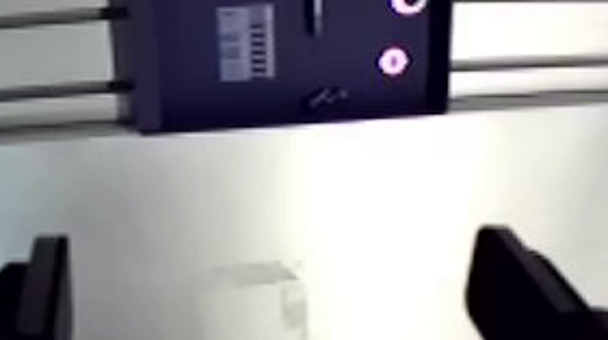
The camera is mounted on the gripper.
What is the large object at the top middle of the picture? A dark, box-shaped panel
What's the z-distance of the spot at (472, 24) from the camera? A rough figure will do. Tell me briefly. The camera is 575 mm from the spot at (472, 24).
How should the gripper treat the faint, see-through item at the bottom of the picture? Close on it slowly and gently, since its edges are hard to see.
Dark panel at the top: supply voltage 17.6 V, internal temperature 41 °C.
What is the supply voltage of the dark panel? The dark panel's supply voltage is 17.6 V.
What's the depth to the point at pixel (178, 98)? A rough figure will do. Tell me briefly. The point at pixel (178, 98) sits about 544 mm away.
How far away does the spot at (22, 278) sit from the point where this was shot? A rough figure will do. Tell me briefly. 142 mm or so.
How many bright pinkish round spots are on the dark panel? Two
